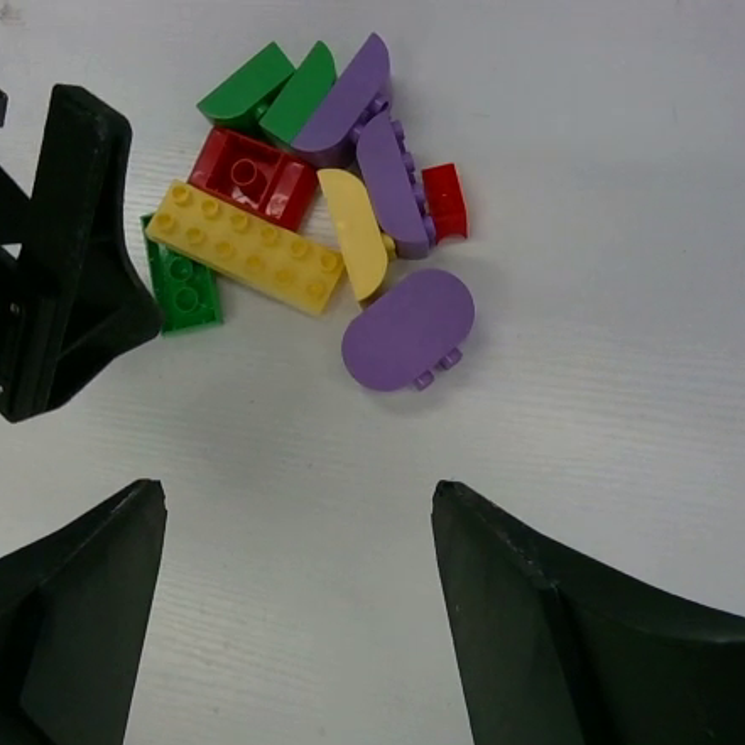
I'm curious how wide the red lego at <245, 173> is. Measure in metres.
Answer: Approximately 0.031 metres
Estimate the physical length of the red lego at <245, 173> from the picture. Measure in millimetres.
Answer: Approximately 60 millimetres
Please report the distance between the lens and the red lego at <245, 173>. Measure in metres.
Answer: Approximately 0.328 metres
